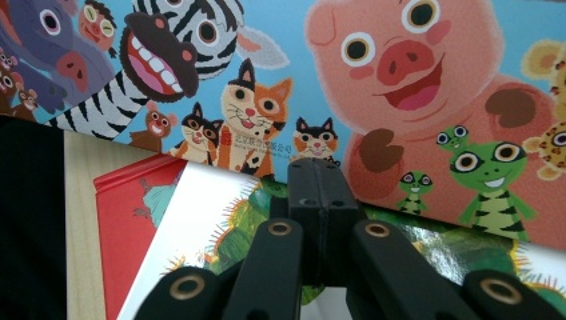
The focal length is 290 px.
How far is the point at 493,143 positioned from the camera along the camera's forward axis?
9.0cm

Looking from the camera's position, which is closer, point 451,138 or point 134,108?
point 451,138

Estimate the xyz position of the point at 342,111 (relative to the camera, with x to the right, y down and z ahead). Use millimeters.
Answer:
(18, -15, 89)

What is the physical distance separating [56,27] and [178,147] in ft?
0.19

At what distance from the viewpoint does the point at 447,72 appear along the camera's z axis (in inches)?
3.39

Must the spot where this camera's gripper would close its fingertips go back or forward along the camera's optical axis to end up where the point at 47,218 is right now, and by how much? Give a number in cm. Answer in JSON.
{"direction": "forward", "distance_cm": 8.7}

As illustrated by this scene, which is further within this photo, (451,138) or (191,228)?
(191,228)

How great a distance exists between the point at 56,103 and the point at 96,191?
0.148 feet

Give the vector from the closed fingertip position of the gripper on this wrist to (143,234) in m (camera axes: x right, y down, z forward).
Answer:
(-0.070, 0.026, 0.014)

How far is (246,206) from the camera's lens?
0.11 metres

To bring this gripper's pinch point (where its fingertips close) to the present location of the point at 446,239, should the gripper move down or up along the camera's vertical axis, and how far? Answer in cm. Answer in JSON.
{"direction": "down", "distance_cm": 2.0}

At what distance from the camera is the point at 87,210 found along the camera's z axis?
0.478 ft

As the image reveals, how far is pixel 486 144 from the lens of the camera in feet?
0.30

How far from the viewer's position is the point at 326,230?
2.73 inches

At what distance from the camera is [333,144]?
0.09 m

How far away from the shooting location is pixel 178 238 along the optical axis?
0.358 ft

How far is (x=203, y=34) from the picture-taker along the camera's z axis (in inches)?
3.52

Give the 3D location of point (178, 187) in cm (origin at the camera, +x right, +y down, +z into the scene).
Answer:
(-4.3, 1.1, 12.0)

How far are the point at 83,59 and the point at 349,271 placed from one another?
4.46 inches

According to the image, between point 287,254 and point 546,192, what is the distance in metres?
0.08

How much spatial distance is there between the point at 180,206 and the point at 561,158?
12.7cm

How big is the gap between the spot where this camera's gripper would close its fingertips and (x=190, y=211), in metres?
0.05

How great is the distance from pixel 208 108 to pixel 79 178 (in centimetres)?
10.7

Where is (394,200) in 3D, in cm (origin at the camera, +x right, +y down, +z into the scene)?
(3.6, 1.3, 9.3)

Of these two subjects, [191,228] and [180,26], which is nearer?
[180,26]
